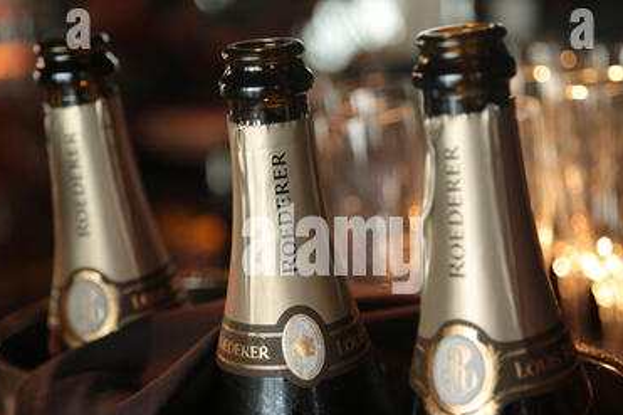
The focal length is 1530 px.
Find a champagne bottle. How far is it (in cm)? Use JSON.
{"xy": [484, 276], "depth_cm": 49.0}
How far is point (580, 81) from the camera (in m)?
0.740
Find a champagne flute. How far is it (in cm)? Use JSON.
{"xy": [610, 180], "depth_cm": 75.5}
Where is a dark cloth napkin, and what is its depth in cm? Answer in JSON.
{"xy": [135, 395], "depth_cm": 50.3}
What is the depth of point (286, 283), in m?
0.522
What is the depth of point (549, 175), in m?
0.760
